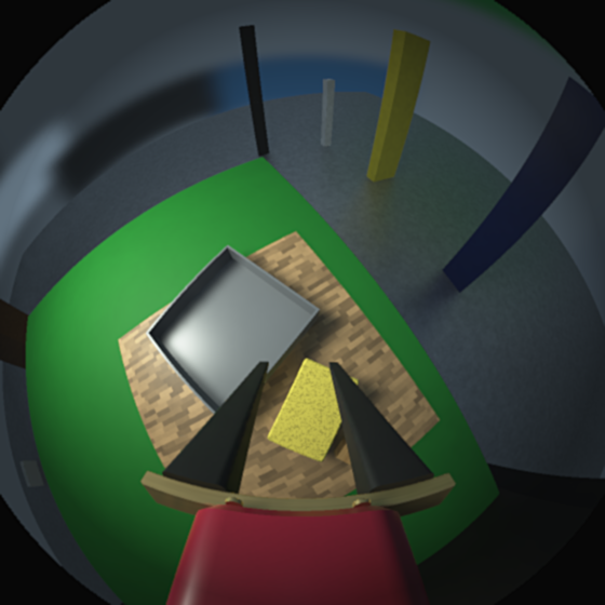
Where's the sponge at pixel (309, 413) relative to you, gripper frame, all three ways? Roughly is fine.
1 centimetre right, 10 centimetres down, 7 centimetres forward.
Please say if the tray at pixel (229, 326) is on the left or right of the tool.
Left.
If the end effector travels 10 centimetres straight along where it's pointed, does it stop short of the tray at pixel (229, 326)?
Yes.
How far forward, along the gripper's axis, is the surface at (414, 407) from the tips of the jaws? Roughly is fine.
9 centimetres.
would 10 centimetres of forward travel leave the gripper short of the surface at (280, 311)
Yes.
